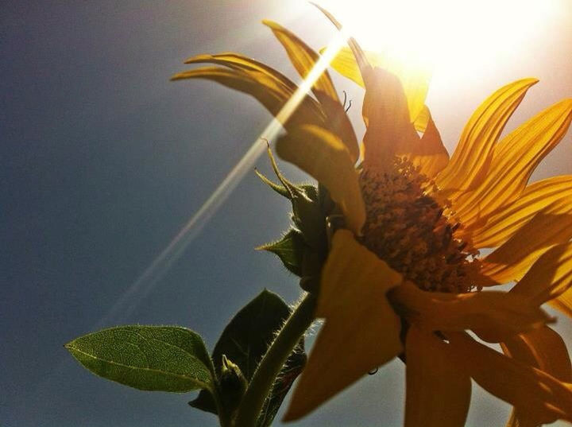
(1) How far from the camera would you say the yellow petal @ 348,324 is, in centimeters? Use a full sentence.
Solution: The photo places the yellow petal @ 348,324 at a depth of 17.5 cm.
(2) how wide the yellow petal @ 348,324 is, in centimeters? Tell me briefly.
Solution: The breadth of the yellow petal @ 348,324 is about 1.6 cm.
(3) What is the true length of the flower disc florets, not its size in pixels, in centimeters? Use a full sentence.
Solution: Along its longest axis, the flower disc florets measure 4.1 cm.
